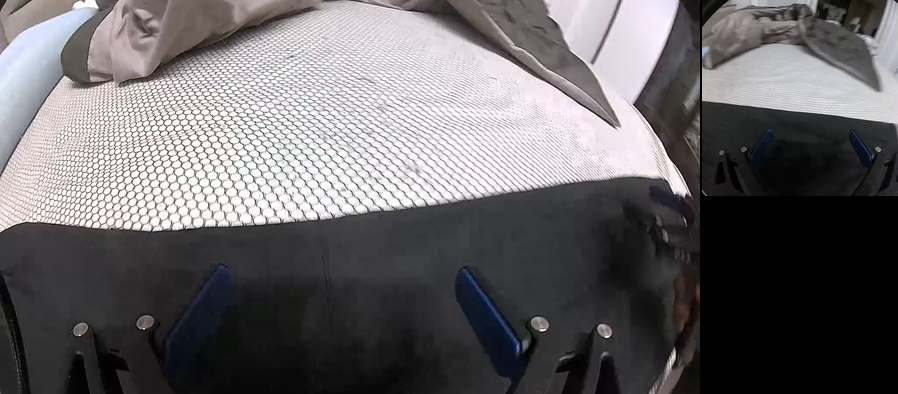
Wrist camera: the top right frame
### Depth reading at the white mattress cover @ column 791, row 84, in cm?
About 28 cm.

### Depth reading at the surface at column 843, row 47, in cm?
About 47 cm.

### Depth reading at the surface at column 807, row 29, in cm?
About 42 cm.

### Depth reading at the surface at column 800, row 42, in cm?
About 56 cm.

